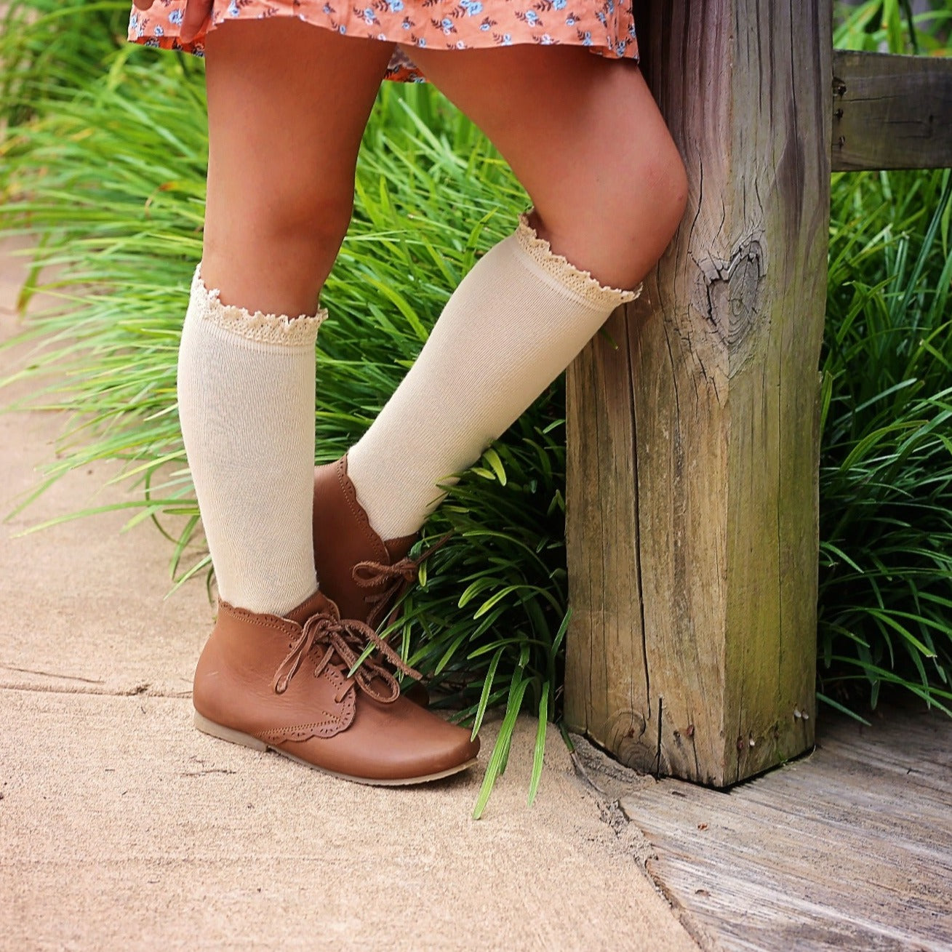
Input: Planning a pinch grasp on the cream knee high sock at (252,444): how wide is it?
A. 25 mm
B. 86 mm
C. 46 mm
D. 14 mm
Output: B
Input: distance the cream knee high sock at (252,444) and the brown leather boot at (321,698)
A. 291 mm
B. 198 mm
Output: B
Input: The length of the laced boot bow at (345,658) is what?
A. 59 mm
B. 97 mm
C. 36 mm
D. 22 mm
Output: B
